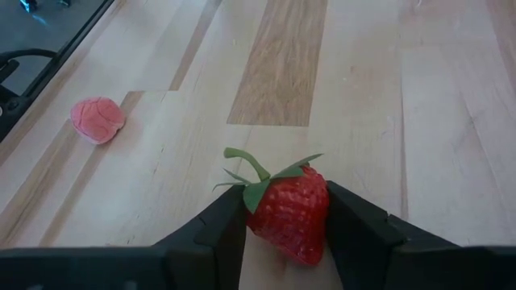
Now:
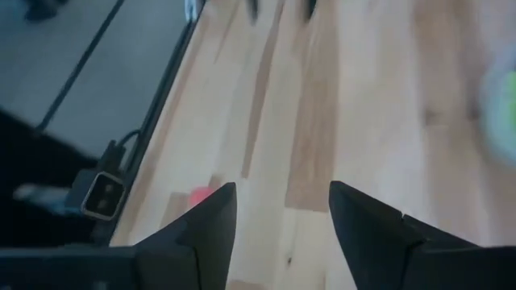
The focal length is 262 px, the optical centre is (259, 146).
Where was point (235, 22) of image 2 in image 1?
out of view
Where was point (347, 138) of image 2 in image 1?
[345, 21]
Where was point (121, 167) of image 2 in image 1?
[12, 88]
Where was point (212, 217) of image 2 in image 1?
on the gripper
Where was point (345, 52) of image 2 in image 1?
out of view
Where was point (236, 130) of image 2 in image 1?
[179, 34]
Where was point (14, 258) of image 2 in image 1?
on the gripper
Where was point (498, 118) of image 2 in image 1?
out of view
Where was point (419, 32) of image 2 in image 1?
out of view
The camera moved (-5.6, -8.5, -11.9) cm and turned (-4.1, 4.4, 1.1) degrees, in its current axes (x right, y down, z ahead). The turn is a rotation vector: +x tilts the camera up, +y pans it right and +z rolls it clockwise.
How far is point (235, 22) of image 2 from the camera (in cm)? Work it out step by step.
Match in image 1: out of view, so can't triangulate
Depth ~ 40.9 cm
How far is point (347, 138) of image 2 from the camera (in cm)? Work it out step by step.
Match in image 1: (345, 21)
Lens distortion: small
Without the rotation = (345, 21) rotated by (4.1, -4.4, -1.1) degrees = (323, -1)
Parallax in y = -1 - 138 = -139 px
Pixels from centre = -1 - 146 = -147 px
Depth = (focal length * move down - pixels from centre * move ahead) / parallax = (262 * (-8.5) - (-147) * (-11.9)) / (-139) = (-2227 - 1749.3) / (-139) = -3976.3 / (-139) = 28.6 cm
